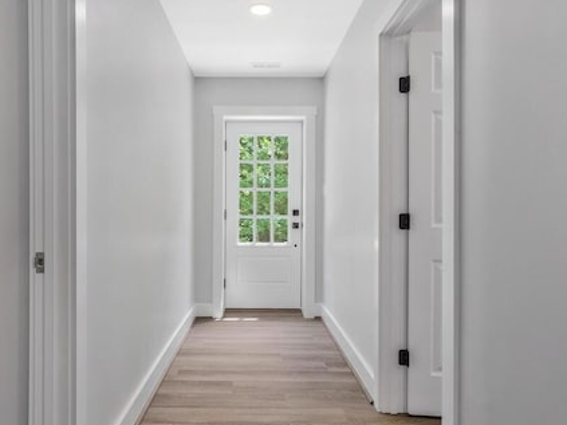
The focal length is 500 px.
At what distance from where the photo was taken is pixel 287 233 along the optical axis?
17.9ft

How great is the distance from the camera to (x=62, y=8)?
61.8 inches

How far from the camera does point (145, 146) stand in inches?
111

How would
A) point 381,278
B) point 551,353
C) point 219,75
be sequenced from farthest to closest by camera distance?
point 219,75
point 381,278
point 551,353

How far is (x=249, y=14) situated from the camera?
11.4 feet

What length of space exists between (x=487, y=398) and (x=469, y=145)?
783mm

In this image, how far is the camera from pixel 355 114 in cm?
352

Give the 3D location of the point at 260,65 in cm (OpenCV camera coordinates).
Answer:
(-22, -138, 472)

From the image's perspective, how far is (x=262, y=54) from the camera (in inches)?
172

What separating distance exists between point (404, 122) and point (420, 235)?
0.61 meters

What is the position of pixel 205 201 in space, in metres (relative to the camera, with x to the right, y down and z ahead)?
(-0.80, -0.11, 5.10)

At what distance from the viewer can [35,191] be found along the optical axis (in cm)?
157

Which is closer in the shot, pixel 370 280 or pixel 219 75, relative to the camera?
pixel 370 280

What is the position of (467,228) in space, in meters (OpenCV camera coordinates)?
(0.60, 0.05, 1.71)

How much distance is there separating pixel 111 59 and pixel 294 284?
3.77m

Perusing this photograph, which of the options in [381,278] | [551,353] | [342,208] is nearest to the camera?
[551,353]

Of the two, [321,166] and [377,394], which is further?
[321,166]

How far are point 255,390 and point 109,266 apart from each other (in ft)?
4.69

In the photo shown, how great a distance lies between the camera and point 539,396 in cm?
129

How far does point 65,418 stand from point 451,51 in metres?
1.78

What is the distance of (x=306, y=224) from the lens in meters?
5.19

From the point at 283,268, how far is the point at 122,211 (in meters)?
3.33
